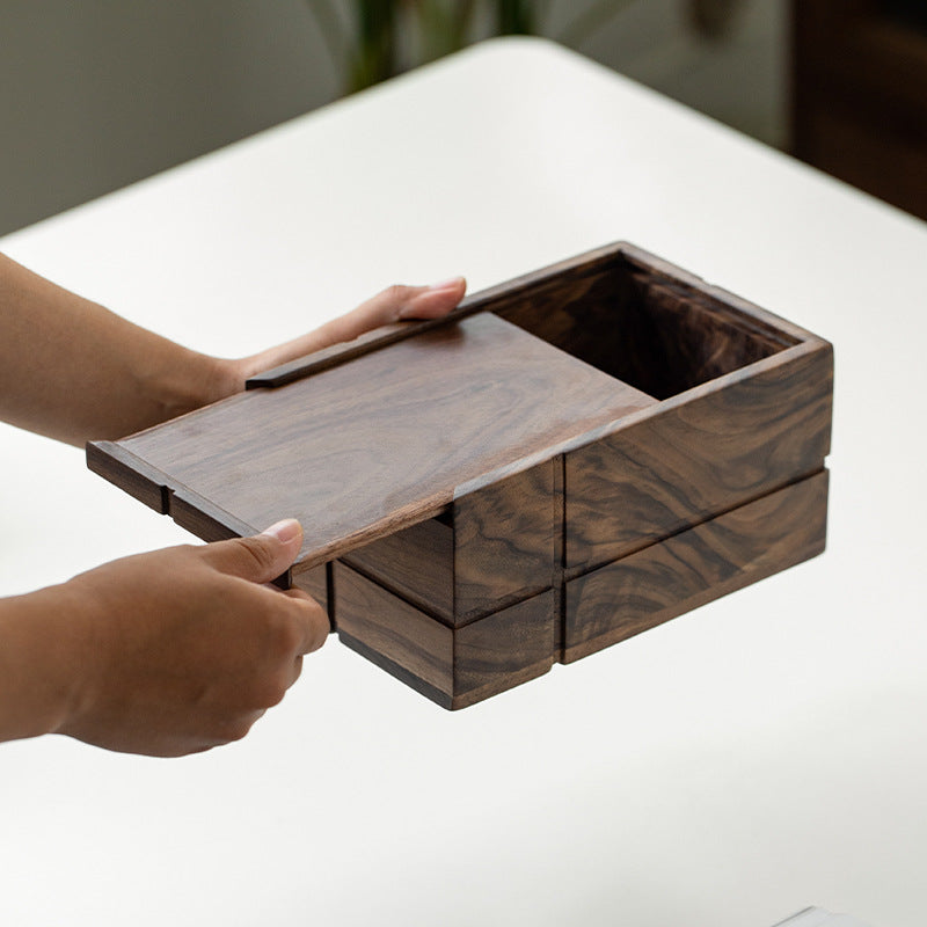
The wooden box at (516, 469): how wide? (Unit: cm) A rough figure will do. 14 centimeters
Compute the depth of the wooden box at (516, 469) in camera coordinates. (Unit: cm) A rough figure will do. 97 centimeters
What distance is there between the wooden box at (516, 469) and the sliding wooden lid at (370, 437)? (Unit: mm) 65 millimeters
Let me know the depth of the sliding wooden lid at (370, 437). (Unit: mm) 1002 millimeters
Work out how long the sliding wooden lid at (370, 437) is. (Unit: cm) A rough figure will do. 20 centimeters
